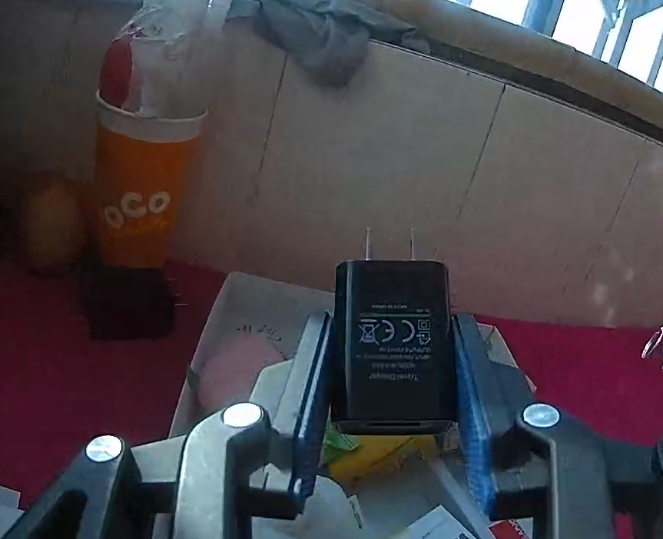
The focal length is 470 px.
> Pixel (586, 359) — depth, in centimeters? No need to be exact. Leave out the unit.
48
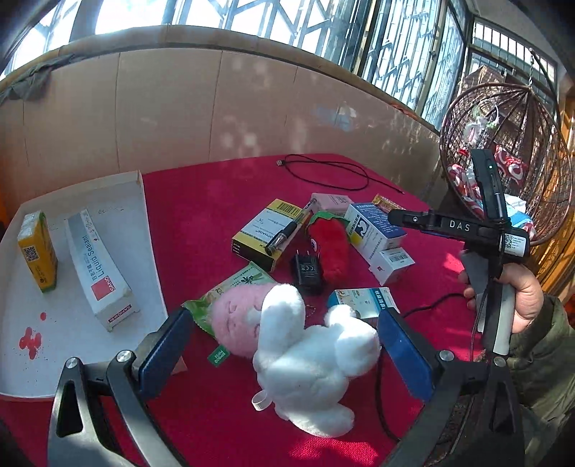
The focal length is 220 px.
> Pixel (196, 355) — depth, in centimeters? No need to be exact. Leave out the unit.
16
